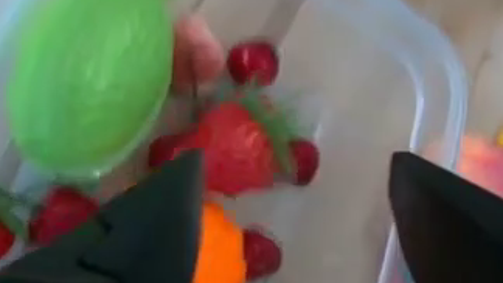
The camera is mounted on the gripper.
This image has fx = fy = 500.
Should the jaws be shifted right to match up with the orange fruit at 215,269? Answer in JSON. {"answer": false}
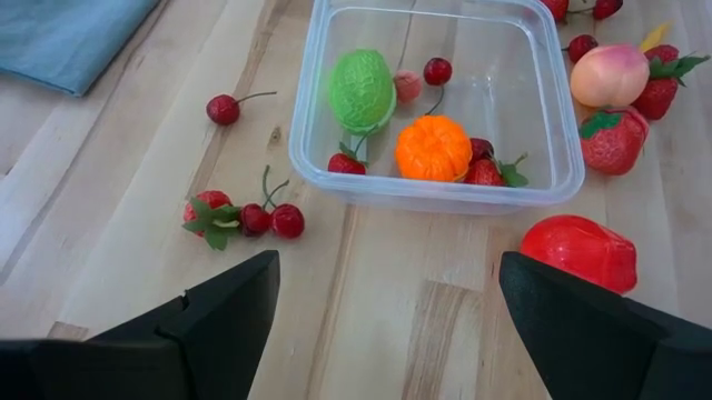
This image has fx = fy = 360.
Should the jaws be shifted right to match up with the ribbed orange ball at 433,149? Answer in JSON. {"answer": true}
